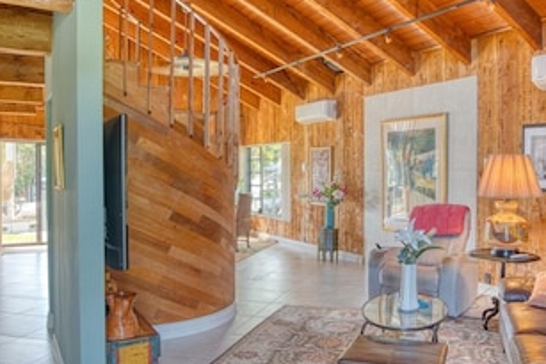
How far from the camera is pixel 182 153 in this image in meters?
4.41

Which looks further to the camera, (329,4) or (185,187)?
(329,4)

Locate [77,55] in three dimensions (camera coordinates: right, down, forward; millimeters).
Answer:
(-976, -639, 2679)

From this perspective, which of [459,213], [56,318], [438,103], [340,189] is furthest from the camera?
[340,189]

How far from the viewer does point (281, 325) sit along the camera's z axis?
185 inches

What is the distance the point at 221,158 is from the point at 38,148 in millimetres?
6856

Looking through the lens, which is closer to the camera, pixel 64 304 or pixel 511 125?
pixel 64 304

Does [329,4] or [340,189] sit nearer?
[329,4]

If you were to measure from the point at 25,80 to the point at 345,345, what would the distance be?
3.98m

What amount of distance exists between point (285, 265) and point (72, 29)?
567 centimetres

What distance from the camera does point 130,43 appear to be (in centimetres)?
903

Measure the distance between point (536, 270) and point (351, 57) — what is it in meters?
3.79

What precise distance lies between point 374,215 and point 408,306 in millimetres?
4202

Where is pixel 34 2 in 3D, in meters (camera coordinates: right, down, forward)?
(-1.24, -0.94, 2.80)

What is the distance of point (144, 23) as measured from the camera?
8.21m

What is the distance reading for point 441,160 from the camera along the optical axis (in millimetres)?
6231

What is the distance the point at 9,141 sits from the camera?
33.4 ft

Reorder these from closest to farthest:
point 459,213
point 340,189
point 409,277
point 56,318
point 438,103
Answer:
point 409,277, point 56,318, point 459,213, point 438,103, point 340,189

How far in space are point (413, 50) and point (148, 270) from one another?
4497 mm

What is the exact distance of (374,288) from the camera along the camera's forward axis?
16.3 ft

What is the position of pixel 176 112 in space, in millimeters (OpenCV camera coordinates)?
(-837, -619, 4650)

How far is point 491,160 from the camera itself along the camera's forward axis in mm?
4527

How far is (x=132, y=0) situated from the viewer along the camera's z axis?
7.55 metres
